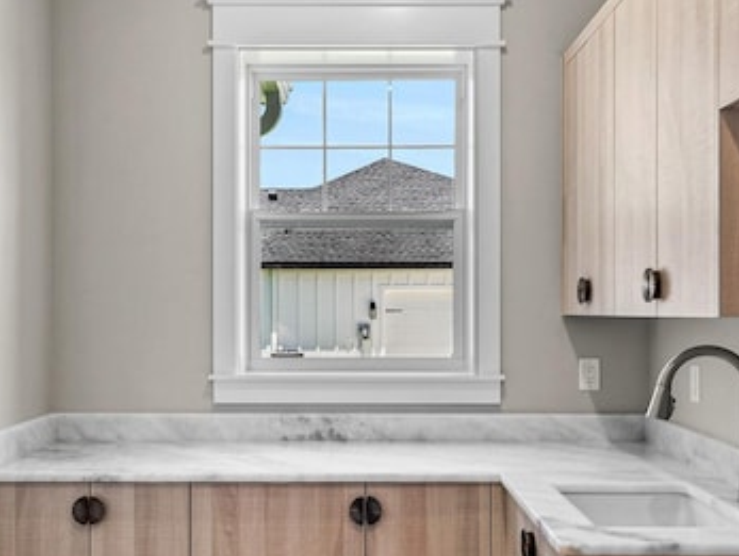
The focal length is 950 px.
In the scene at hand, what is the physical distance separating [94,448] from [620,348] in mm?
1788

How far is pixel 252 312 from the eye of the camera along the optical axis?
3.32 meters

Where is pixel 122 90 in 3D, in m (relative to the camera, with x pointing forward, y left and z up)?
(3.27, 0.84, 0.63)

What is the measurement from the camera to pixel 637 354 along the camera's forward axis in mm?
3262

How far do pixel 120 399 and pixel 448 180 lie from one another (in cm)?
136

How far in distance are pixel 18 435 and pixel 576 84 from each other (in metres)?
2.04

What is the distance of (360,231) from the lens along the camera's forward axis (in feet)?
11.1

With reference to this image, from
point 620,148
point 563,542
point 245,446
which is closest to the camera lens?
point 563,542

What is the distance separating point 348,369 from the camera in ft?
10.9

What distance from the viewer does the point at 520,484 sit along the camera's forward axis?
246 centimetres

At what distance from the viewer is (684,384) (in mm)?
2892

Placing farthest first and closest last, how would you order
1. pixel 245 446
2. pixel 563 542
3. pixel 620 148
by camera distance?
1. pixel 245 446
2. pixel 620 148
3. pixel 563 542

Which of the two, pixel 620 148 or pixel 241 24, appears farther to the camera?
pixel 241 24

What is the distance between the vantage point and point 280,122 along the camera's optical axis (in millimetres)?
3372

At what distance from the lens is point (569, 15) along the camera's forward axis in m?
3.30

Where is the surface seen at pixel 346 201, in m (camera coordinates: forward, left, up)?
(3.37, 0.08, 0.27)

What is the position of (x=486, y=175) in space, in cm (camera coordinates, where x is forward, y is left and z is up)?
(328, -40, 34)

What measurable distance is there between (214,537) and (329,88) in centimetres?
161

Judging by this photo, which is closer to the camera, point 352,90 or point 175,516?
point 175,516

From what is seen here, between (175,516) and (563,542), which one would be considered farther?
(175,516)

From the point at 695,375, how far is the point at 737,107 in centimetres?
114

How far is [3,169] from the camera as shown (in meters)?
2.83

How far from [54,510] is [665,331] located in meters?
1.94
